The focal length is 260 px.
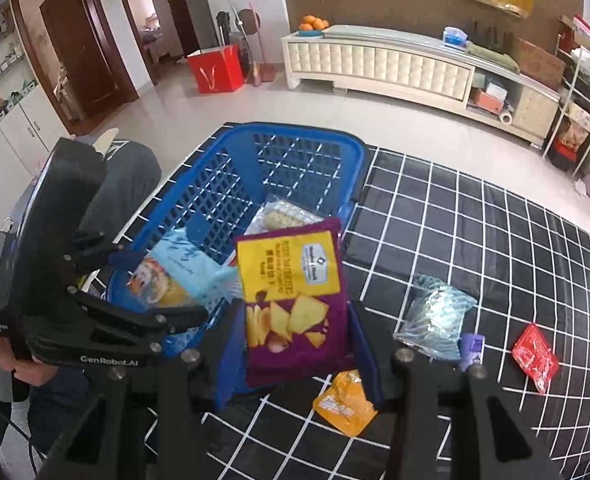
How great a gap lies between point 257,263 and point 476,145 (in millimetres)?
1401

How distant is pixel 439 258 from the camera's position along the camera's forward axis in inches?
11.49

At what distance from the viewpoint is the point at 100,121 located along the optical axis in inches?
77.92

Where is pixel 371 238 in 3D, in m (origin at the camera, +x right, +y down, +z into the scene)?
(0.098, -0.002, 0.321)

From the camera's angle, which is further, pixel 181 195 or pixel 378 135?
pixel 378 135

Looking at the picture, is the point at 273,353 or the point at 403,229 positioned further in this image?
the point at 403,229

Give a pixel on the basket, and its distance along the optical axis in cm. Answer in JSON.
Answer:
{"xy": [296, 131], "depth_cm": 26.8}

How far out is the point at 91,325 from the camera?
0.318 feet

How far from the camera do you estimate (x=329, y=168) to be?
291mm

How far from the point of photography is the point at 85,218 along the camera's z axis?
0.482m

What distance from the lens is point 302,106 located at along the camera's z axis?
1.343 meters

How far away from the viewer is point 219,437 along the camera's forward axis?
0.205m

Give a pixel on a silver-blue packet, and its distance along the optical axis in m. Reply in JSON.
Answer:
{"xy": [436, 316], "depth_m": 0.220}

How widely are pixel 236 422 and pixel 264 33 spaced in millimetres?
2129

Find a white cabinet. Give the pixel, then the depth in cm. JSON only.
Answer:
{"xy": [380, 65], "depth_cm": 113.1}

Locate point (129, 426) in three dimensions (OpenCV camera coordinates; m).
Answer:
(-0.046, 0.051, 0.047)

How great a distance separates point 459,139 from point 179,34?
3338 millimetres

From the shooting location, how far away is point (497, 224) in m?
0.305

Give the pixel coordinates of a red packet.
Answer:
(535, 356)

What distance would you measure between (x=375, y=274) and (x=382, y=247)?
3.8 centimetres

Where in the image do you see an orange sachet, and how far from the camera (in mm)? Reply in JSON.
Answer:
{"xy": [344, 405], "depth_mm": 214}

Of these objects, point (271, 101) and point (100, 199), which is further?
point (271, 101)
